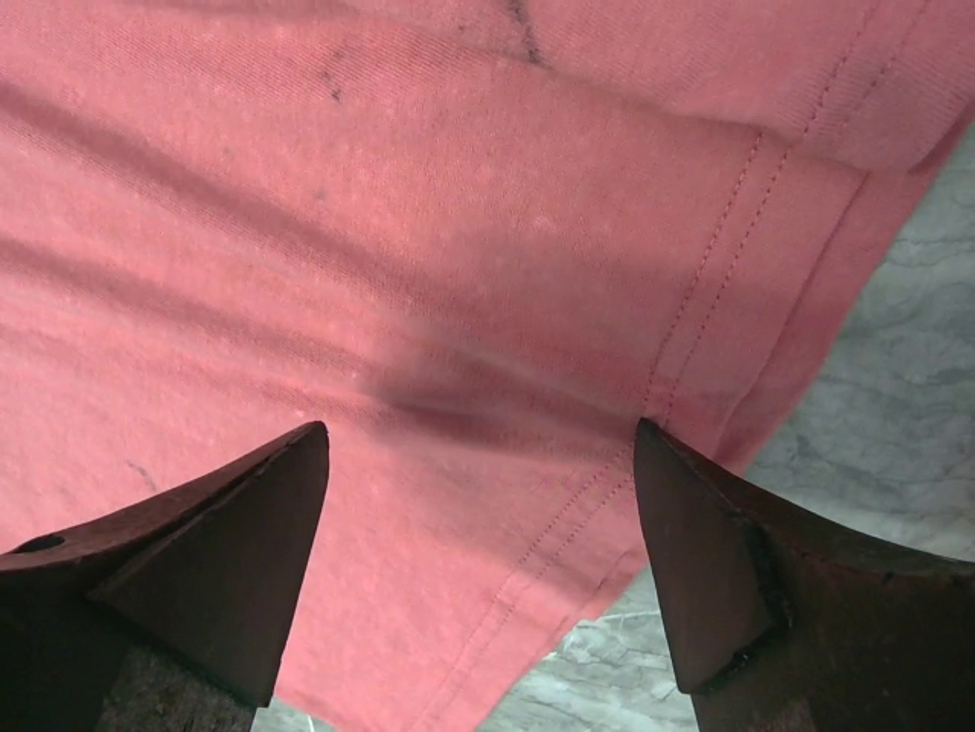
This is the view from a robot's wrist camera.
Q: how far till the fingertips are even with the cloth seen at column 476, row 235
Tell me briefly.
A: Roughly 28 mm ahead of the tips.
Q: Are you pointing at the cloth seen at column 476, row 235 closely enough that the miss is under 30 mm? (Y/N)
A: N.
